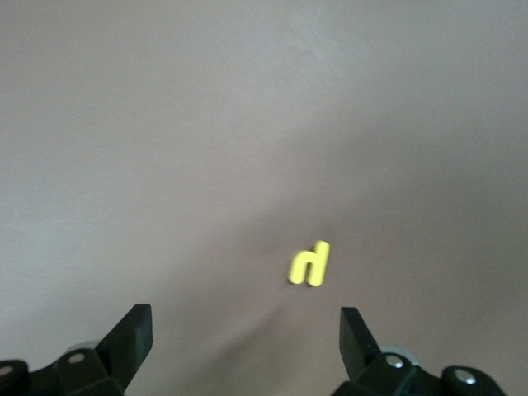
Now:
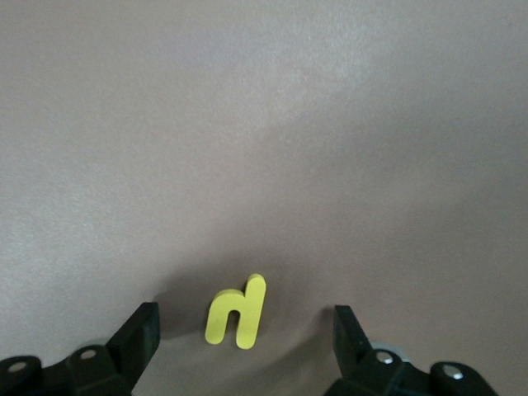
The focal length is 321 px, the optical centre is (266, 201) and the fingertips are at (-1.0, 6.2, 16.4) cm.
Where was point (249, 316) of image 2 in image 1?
[319, 265]
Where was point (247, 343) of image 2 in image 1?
[317, 282]
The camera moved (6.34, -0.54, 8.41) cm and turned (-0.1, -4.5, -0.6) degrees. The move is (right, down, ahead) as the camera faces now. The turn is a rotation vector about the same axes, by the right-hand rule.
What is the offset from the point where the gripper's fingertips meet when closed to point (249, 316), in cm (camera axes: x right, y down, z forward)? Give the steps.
Match in image 1: (319, 265)
Lens distortion: small
With the camera's turn undone = (319, 265) rotated by (0.1, 4.5, 0.6) degrees = (345, 266)
Parallax in x = 345 − 249 = 96 px
Pixels from centre = 345 − 266 = 79 px
Depth = (focal length × move right − pixels from centre × move ahead) ÷ parallax = (321 × 6.34 − 79 × 8.41) ÷ 96 = (2035.14 − 664.39) ÷ 96 = 1370.75 ÷ 96 = 14.3 cm
Right of the camera = (x − centre x) × depth ÷ focal length = (249 − 266) × 14.3 ÷ 321 = -0.8 cm
Down from the camera = (y − centre y) × depth ÷ focal length = (316 − 201) × 14.3 ÷ 321 = 5.1 cm
Offset = (right, down, depth) − fingertips = (-0.8, 5.1, 14.3) − (-1.0, 6.2, 16.4) = (0.2, -1.1, -2.1) cm
Between the fingers? maybe
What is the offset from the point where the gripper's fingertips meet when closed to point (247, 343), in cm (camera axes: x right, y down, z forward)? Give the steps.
Match in image 1: (317, 282)
Lens distortion: small
With the camera's turn undone = (317, 282) rotated by (0.1, 4.5, 0.6) degrees = (342, 283)
Parallax in x = 342 − 247 = 95 px
Pixels from centre = 342 − 266 = 76 px
Depth = (focal length × move right − pixels from centre × move ahead) ÷ parallax = (321 × 6.34 − 76 × 8.41) ÷ 95 = (2035.14 − 639.16) ÷ 95 = 1395.98 ÷ 95 = 14.7 cm
Right of the camera = (x − centre x) × depth ÷ focal length = (247 − 266) × 14.7 ÷ 321 = -0.9 cm
Down from the camera = (y − centre y) × depth ÷ focal length = (343 − 201) × 14.7 ÷ 321 = 6.5 cm
Offset = (right, down, depth) − fingertips = (-0.9, 6.5, 14.7) − (-1.0, 6.2, 16.4) = (0.1, 0.3, -1.7) cm
Between the fingers? yes
